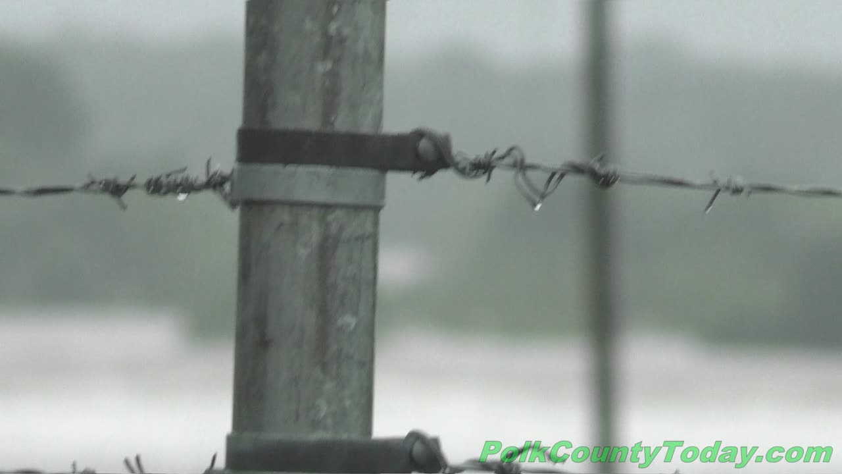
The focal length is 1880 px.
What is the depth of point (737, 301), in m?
1.06
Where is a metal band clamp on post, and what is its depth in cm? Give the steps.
Location: (328, 164)
Edges: (232, 173), (450, 151)
Size in the image = sqrt((450 - 232)^2 + (173 - 151)^2) = 219 px
Real size ≈ 9.6 cm
Distance = focal length * real size / size in the image = 1880 * 9.6 / 219 = 82.4 cm
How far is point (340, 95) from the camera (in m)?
0.83
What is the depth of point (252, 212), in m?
0.83
